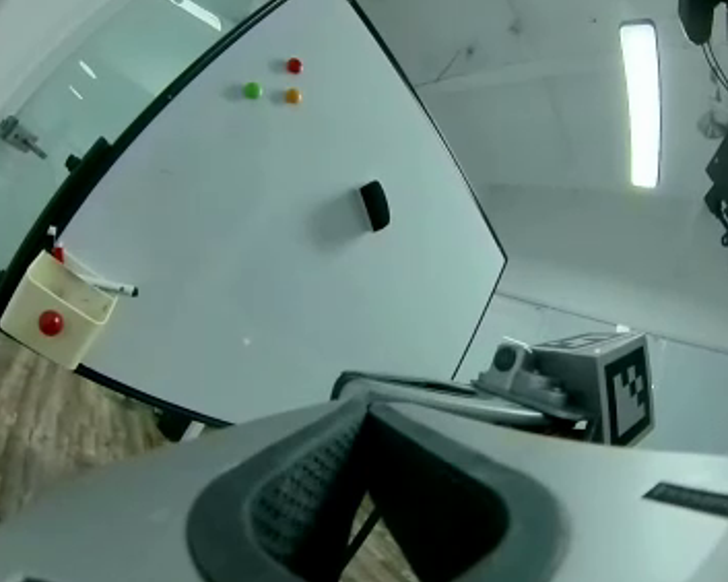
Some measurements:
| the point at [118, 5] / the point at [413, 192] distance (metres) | 1.24 |
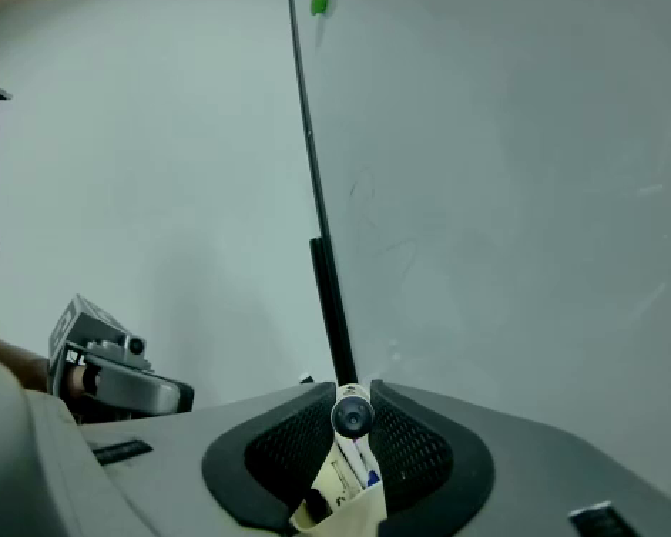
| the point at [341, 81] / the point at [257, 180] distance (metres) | 0.56 |
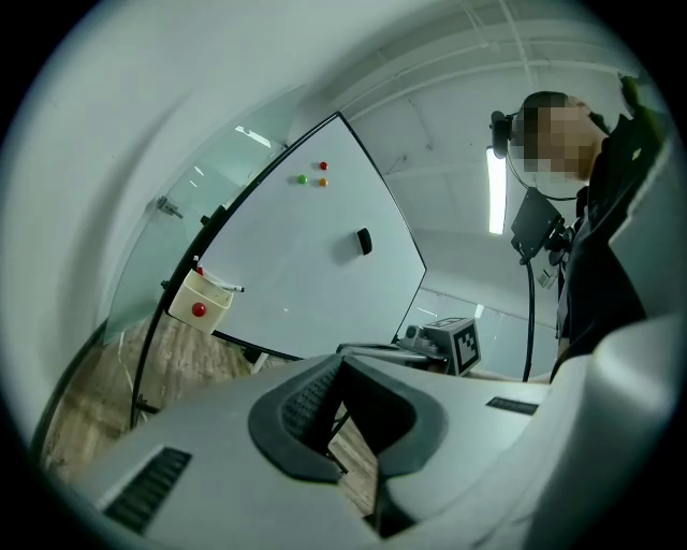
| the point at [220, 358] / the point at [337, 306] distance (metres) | 1.55 |
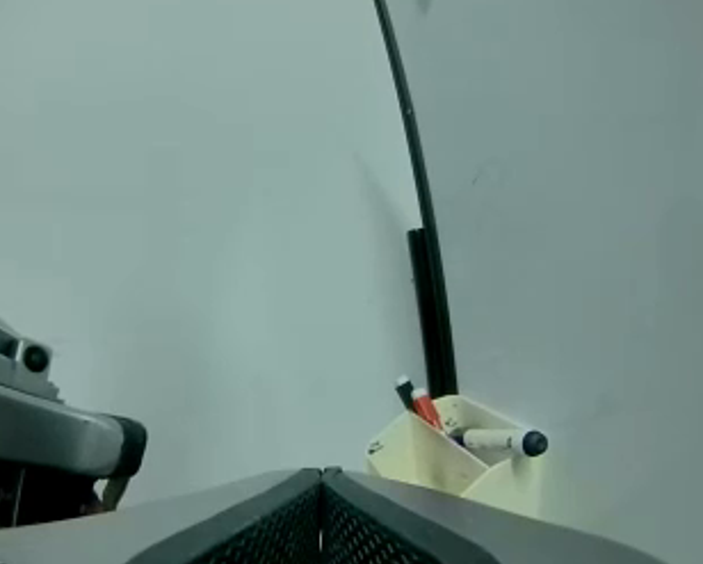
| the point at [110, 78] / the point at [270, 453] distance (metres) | 0.91 |
